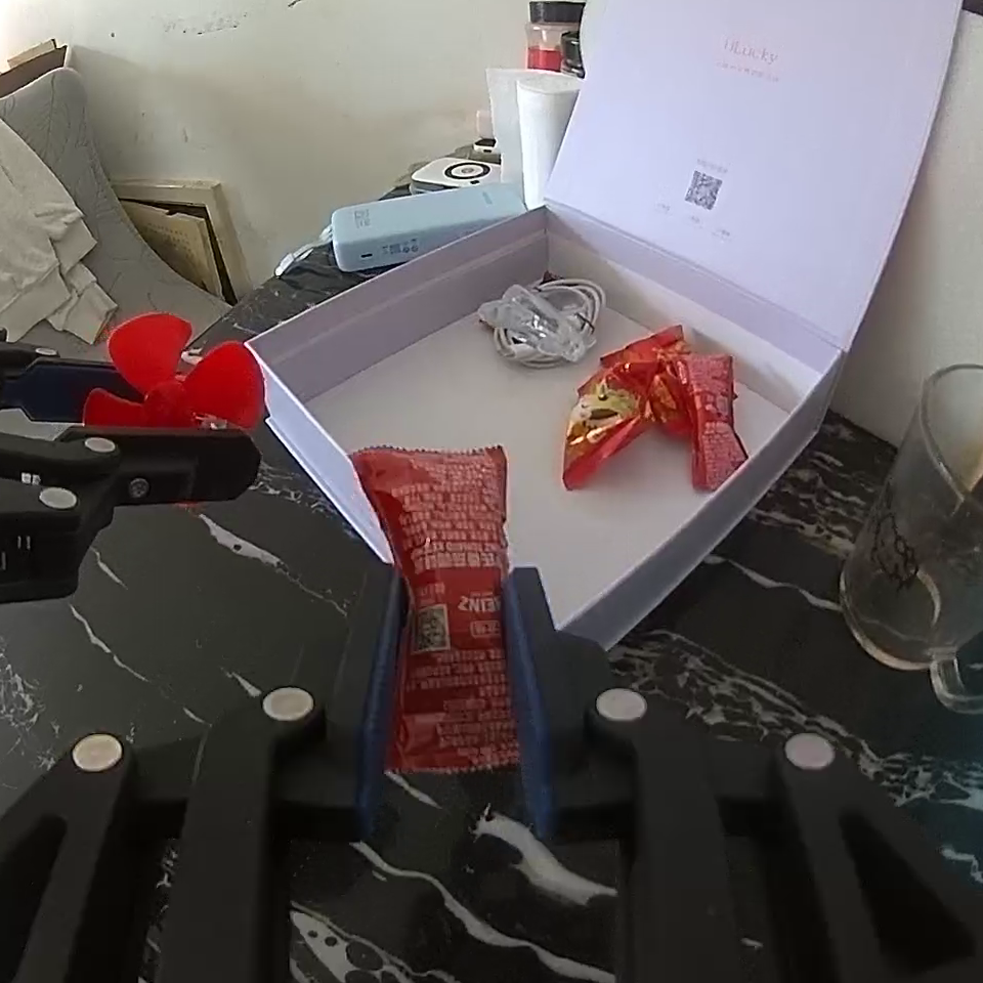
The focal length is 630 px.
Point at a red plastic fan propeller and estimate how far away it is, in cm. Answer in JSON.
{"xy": [221, 386], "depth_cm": 16.4}
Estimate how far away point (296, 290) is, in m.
0.465
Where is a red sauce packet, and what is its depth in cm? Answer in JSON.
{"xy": [442, 506], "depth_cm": 13.4}
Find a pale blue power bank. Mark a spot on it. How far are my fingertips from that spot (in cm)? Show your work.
Where the fingertips would meet: pixel (453, 592), depth ~ 12.9 cm
Pale blue power bank: pixel (380, 233), depth ~ 45.8 cm
Ahead = object depth - fingertip depth = 45.8 - 12.9 = 32.9 cm
Right of the fingertips ~ -5.2 cm
Down from the fingertips ~ -17.5 cm
Total distance = sqrt(ahead**2 + right**2 + down**2) = sqrt(32.9**2 + (-5.2)**2 + (-17.5)**2) = 37.6 cm
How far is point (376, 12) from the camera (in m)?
0.596
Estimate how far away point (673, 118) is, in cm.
32.4
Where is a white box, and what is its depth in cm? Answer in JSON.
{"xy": [756, 109], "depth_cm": 28.6}
